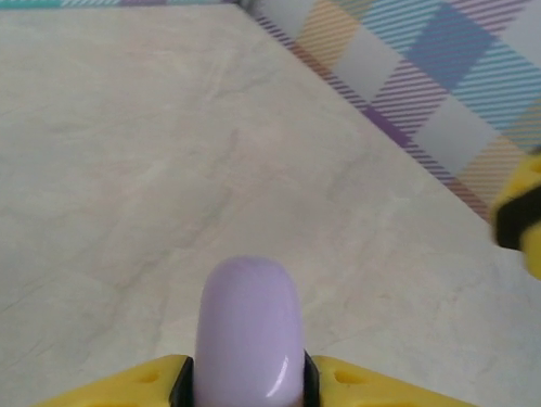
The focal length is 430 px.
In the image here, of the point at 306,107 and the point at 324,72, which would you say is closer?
the point at 306,107

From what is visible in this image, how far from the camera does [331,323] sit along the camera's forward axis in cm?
35.3

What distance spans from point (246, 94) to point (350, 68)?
25.3 cm

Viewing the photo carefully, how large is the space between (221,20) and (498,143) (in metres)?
0.442

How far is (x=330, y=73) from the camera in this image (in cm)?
73.7

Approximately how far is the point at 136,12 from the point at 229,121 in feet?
0.722

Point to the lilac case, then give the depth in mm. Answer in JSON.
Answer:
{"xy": [248, 335], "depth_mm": 70}

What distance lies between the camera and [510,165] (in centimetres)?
61.7

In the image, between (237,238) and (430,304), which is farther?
(430,304)

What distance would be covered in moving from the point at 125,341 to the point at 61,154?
6.80 inches

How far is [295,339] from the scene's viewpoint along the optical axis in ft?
0.246

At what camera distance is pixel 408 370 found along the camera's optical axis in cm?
35.6

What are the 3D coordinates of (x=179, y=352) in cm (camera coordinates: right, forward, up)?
(-6.1, 28.0, -10.0)

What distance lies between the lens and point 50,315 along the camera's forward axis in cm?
25.8

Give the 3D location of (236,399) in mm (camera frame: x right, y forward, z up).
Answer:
(-5, 65, -31)

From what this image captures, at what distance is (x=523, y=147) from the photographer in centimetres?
60.0

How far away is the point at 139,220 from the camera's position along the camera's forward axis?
33.7 centimetres

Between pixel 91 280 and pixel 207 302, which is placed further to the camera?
pixel 91 280
